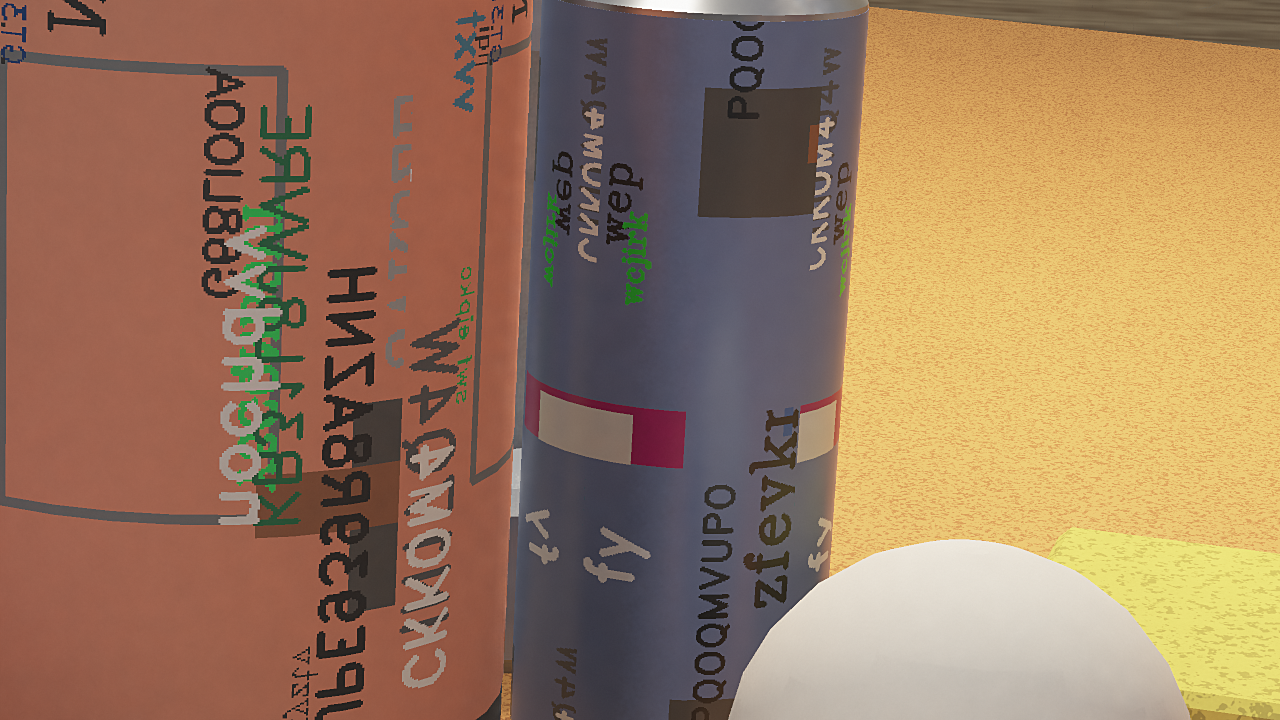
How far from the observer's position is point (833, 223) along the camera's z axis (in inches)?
19.63

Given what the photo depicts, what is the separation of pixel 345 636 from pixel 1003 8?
2.496 m

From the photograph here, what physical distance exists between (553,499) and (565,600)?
17 mm

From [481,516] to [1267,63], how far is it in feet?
3.482

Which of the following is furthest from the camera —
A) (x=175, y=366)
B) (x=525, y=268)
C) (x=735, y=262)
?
(x=525, y=268)

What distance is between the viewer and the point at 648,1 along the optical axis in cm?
48.1

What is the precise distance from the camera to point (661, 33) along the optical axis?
480 mm

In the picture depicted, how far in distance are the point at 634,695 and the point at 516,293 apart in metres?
0.105

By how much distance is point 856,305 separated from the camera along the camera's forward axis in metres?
0.881

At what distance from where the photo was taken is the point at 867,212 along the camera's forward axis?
1.018 metres

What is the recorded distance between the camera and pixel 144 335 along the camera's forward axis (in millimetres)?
385

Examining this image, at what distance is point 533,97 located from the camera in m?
0.566

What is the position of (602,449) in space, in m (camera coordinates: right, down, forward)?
(-0.006, 0.014, 0.499)

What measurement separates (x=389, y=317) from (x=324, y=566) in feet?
0.109

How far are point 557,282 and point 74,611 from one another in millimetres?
129

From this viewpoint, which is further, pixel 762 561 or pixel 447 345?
pixel 762 561

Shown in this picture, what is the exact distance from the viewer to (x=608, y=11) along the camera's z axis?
1.586ft

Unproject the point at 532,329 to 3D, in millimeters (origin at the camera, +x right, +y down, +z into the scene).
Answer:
(-18, -5, 510)

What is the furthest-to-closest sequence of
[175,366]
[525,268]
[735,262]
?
[525,268] > [735,262] > [175,366]

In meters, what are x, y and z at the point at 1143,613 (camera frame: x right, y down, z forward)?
(0.084, 0.042, 0.518)

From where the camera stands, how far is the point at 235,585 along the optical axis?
15.51 inches

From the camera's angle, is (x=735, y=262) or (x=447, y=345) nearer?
(x=447, y=345)
